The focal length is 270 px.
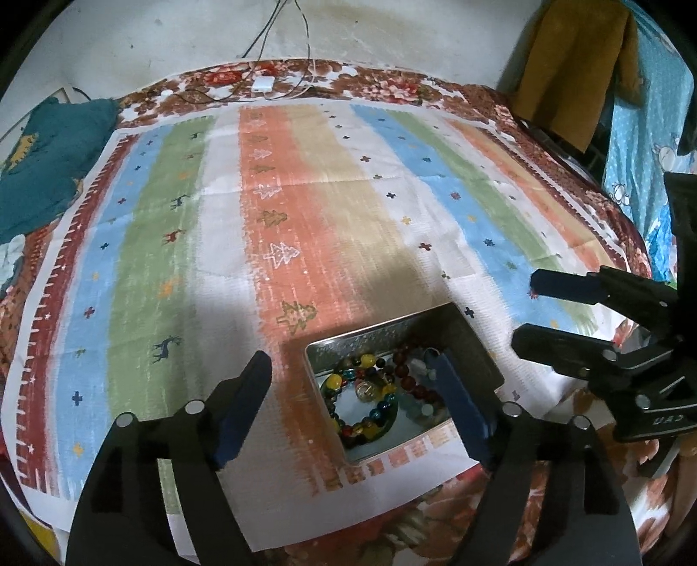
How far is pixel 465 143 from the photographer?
2.159 feet

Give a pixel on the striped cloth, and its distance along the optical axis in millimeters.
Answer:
[305, 196], 380 millimeters

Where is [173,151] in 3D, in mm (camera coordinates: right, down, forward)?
(-378, -286, 414)

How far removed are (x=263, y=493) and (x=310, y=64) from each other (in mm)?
1142

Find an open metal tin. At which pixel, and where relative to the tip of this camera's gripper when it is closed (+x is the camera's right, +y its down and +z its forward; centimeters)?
(375,338), offset (1.8, 0.7, 8.8)

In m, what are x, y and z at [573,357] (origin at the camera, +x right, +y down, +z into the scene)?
(0.093, 0.030, 0.083)

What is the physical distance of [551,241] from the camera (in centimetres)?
45.4

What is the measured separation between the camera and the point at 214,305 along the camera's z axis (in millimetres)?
253

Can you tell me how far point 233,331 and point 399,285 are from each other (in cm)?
19.2

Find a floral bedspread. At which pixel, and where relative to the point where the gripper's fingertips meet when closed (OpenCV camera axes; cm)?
(392, 85), offset (14.8, -79.7, 66.0)

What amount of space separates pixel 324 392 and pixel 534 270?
0.386m

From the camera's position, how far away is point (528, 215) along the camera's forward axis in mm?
491

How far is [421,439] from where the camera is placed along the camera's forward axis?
211mm

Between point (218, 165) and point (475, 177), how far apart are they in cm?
53.2

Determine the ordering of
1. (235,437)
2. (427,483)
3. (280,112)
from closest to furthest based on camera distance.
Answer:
(235,437) → (427,483) → (280,112)

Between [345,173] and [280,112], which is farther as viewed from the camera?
[280,112]

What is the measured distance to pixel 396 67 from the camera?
2.807ft

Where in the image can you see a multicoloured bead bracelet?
[364,405]

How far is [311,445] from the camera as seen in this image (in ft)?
0.641

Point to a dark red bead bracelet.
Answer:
[412,379]

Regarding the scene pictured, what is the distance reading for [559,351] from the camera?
3.48 inches

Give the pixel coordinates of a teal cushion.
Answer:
(44, 161)

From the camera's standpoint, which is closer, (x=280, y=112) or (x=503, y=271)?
(x=503, y=271)
